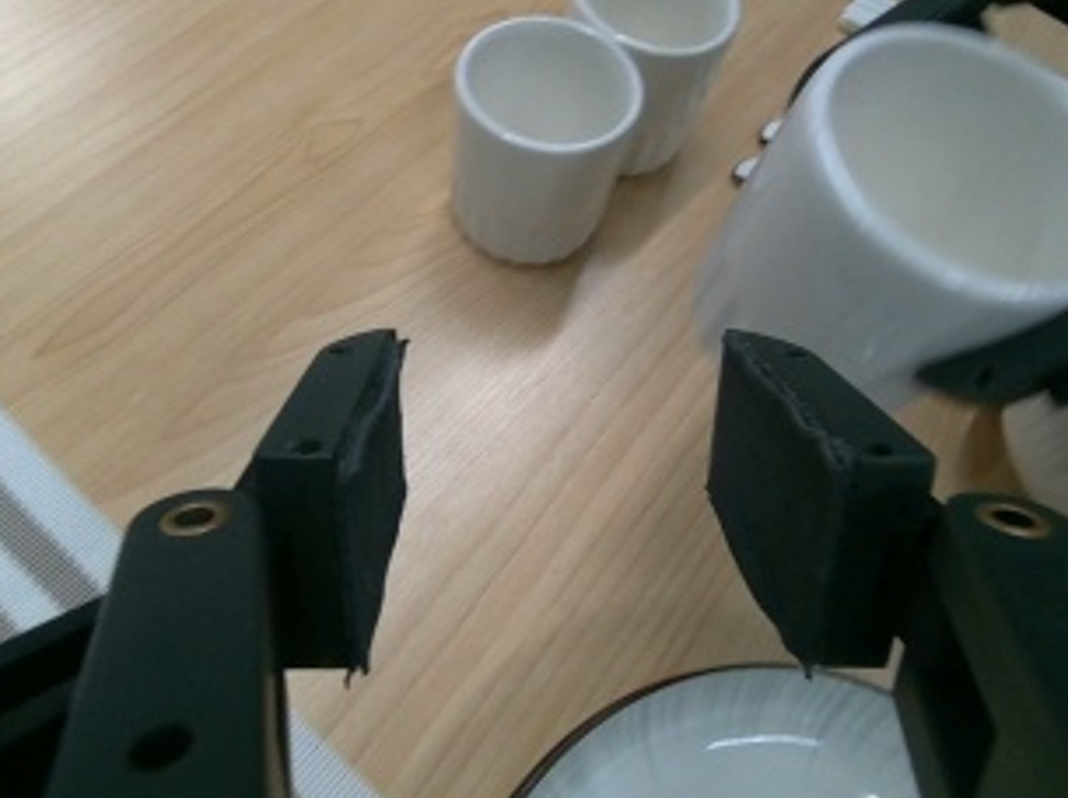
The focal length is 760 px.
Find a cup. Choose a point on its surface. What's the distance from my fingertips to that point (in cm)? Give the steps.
Where the fingertips would meet: pixel (579, 445), depth ~ 11.2 cm
Cup: pixel (544, 75), depth ~ 27.6 cm
Ahead = object depth - fingertip depth = 27.6 - 11.2 = 16.4 cm
Right of the fingertips ~ 0.3 cm
Down from the fingertips ~ -12.5 cm
Distance = sqrt(ahead**2 + right**2 + down**2) = sqrt(16.4**2 + 0.3**2 + (-12.5)**2) = 20.6 cm
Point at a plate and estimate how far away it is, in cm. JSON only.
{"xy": [751, 743], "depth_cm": 21.4}
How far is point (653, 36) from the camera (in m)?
0.31
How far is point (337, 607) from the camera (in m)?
0.08
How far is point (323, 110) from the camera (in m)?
0.32
